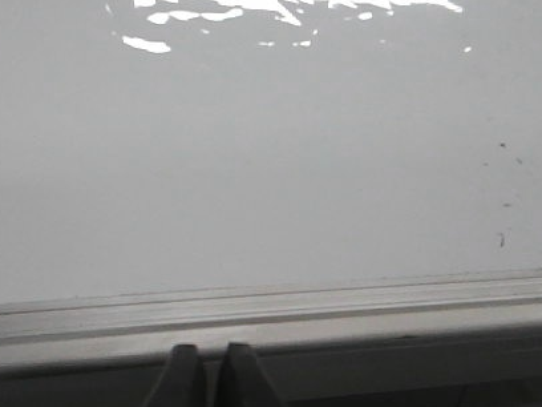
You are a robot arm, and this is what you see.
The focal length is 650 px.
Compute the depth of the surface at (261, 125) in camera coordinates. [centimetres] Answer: approximately 19.7 cm
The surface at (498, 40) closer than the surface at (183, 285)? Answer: no
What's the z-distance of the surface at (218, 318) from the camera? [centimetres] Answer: approximately 18.5 cm
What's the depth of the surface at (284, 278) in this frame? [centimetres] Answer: approximately 19.3 cm
